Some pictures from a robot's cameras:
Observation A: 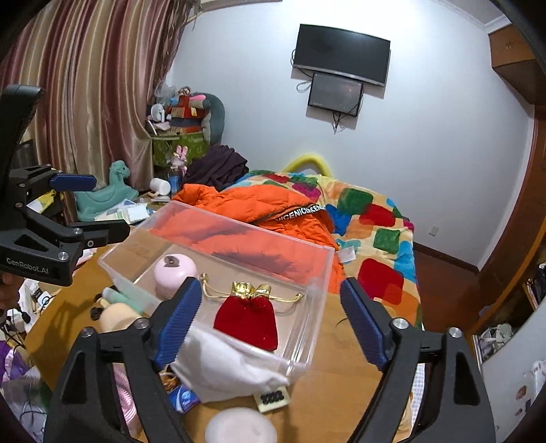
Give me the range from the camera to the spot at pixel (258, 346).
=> Looks like 7.9 in.
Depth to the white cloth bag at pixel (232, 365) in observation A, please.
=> Around 5.4 in.
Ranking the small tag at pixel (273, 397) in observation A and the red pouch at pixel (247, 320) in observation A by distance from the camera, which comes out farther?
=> The red pouch is farther.
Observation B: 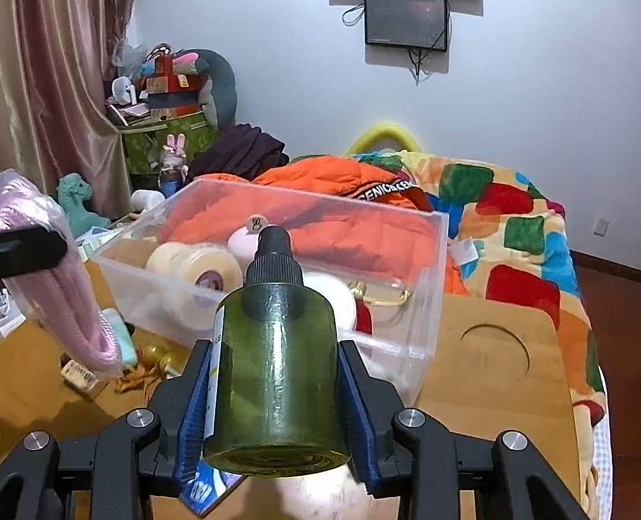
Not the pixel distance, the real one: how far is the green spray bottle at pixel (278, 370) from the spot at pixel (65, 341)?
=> roughly 4.5 in
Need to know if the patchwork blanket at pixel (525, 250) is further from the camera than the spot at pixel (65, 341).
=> yes
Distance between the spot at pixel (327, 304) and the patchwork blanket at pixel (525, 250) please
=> 27.4 in
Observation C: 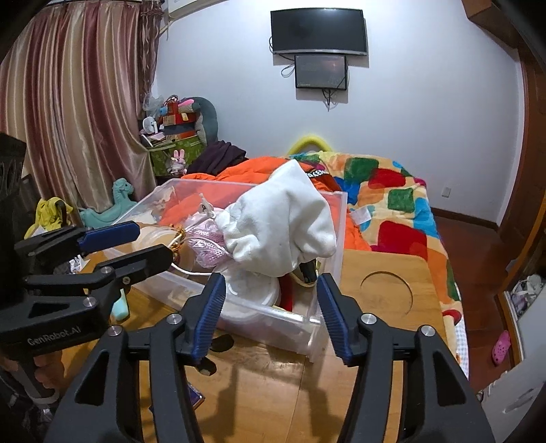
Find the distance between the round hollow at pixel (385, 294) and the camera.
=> Maybe 8.1 in.
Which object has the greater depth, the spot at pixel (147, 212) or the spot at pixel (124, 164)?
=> That's the spot at pixel (124, 164).
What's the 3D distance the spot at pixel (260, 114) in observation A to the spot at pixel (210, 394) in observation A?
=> Best guess: 74.3 in.
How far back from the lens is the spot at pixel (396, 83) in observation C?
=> About 44.1 in from the camera.
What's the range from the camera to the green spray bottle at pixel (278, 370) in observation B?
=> 3.4 in, roughly.
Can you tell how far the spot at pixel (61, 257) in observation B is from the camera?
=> 4.4 in or so.
